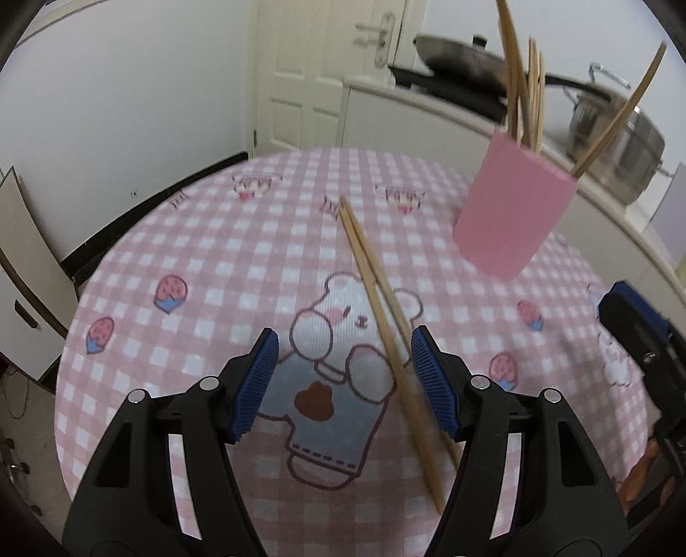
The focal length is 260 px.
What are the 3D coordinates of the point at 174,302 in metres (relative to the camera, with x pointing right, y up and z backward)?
(-0.111, -0.025, -0.145)

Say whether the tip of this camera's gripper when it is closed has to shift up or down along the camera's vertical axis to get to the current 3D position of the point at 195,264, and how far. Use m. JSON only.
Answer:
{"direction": "up", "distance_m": 0.035}

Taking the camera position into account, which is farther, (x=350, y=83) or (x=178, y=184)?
(x=178, y=184)

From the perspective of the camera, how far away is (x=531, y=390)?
0.132m

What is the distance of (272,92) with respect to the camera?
115.5 centimetres

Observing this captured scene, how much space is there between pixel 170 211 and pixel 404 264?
21.1 cm

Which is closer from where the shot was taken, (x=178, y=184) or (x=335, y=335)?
(x=335, y=335)

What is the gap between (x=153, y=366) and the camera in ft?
0.375

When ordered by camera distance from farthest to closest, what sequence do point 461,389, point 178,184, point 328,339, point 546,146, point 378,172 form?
point 178,184
point 546,146
point 378,172
point 328,339
point 461,389

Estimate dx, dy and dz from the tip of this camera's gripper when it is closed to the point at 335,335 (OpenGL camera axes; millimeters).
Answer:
(-6, -6, -20)

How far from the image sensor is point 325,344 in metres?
0.145

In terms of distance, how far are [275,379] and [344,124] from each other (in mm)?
553

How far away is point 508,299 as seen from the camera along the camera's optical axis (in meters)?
0.187

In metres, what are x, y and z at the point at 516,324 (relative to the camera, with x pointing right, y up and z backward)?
(0.130, -0.046, -0.170)

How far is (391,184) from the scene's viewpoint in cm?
27.7

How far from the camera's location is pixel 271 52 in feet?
3.259

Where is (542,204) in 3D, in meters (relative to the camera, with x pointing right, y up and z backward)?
(0.136, 0.042, -0.144)

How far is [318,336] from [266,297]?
41 mm

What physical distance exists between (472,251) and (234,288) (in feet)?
0.607

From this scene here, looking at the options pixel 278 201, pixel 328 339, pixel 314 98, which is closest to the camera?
pixel 328 339

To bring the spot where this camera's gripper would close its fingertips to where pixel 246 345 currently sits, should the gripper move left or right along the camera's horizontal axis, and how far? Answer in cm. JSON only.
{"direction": "left", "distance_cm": 5.5}

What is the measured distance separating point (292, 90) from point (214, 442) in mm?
1398

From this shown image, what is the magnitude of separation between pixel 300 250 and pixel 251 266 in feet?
0.124

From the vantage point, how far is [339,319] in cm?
15.8

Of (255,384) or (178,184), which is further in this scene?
(178,184)

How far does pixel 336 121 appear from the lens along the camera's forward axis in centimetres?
107.6

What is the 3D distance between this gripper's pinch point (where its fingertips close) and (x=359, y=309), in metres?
0.036
